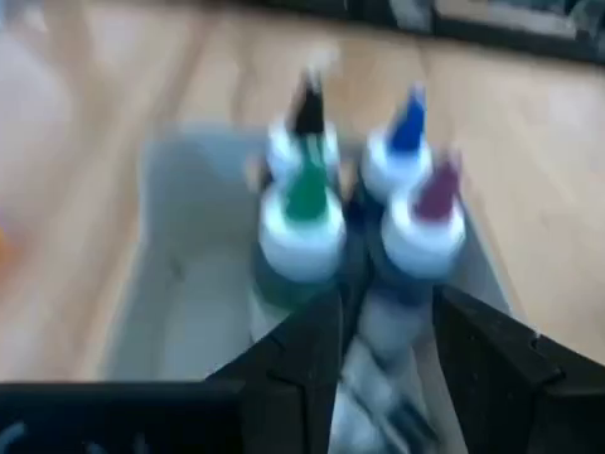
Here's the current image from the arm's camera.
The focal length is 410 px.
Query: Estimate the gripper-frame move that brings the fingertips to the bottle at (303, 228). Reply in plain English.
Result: Roughly 0.026 m to the left, 0.009 m up and 0.028 m forward.
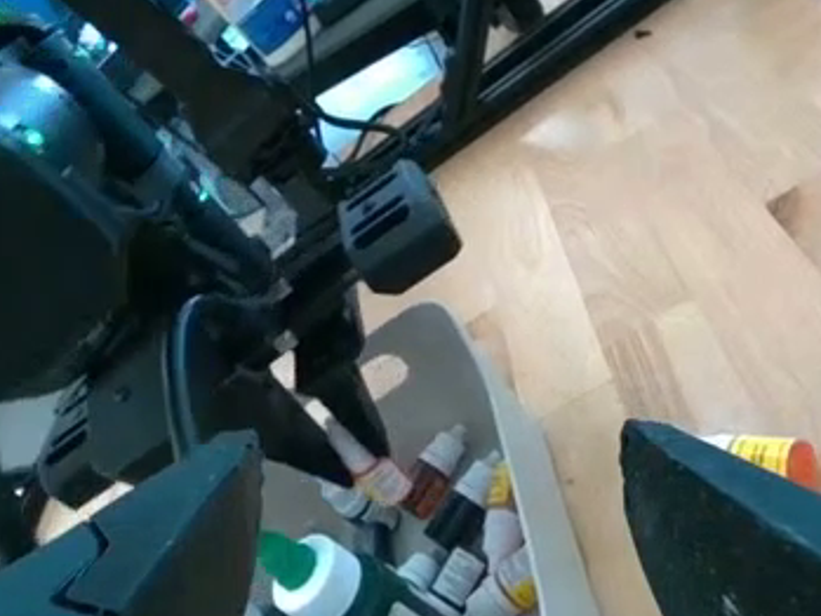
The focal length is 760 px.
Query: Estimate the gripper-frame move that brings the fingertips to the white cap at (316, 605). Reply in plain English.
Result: Roughly 0.026 m to the left, 0.111 m down and 0.094 m forward.
